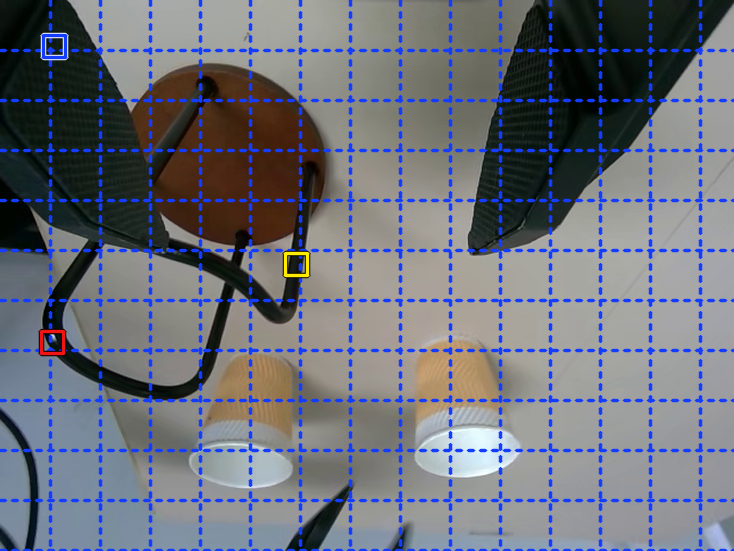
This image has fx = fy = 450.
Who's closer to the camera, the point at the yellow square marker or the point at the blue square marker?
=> The point at the blue square marker
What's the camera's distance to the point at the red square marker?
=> 15.0 cm
